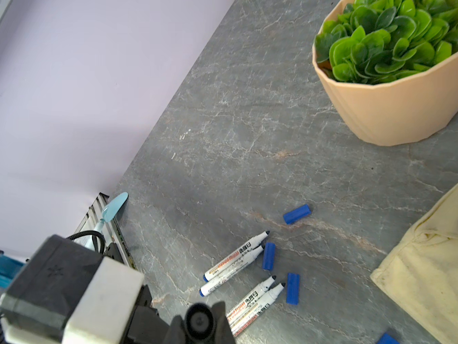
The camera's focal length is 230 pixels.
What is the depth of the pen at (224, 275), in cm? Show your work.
Real size: about 11.9 cm
Edge pixels: (200, 293), (263, 247)
Apparent size = sqrt((263 - 200)^2 + (293 - 247)^2) = 78 px
Depth = focal length * real size / apparent size = 230 * 11.9 / 78 = 35.1 cm
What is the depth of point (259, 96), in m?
0.444
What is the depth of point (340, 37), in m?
0.226
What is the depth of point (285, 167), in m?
0.356
